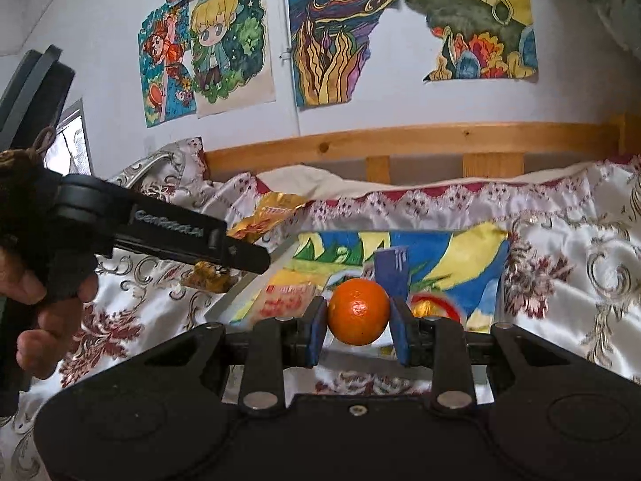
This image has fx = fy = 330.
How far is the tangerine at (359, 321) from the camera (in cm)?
14.3
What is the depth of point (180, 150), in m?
0.662
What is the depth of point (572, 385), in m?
0.053
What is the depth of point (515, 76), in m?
0.559
